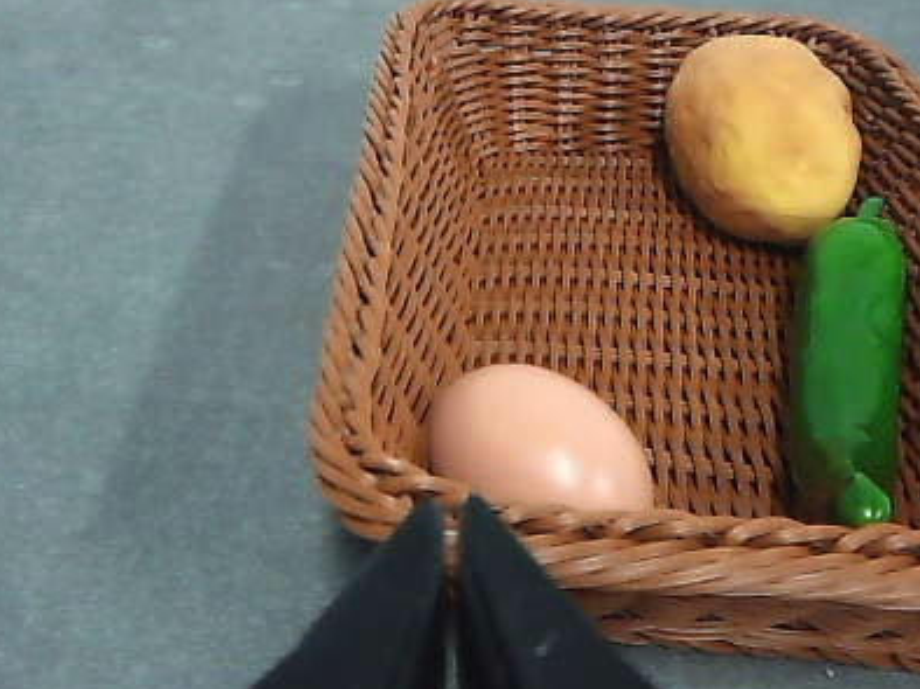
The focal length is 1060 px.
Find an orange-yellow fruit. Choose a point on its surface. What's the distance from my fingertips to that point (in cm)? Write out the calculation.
Where the fingertips would meet: at (460, 529), depth ≈ 12.3 cm
Orange-yellow fruit: at (762, 138), depth ≈ 35.2 cm
Ahead = object depth - fingertip depth = 35.2 - 12.3 = 22.9 cm
Right of the fingertips ≈ 10.2 cm
Down from the fingertips ≈ -7.5 cm
Straight-line distance = √(ahead² + right² + down²) = √(22.9² + 10.2² + (-7.5)²) = 26.2 cm
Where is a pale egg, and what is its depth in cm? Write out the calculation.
Position in the image: (540, 444)
Opposite edges: (430, 434), (640, 442)
Apparent size = √((640 - 430)² + (442 - 434)²) = 210 px
Physical size ≈ 4.9 cm
Distance = focal length × physical size / apparent size = 1060 × 4.9 / 210 = 24.7 cm
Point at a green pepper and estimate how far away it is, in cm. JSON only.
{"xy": [848, 365], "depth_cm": 28.7}
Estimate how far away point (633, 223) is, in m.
0.39
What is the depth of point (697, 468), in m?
0.29
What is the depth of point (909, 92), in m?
0.38
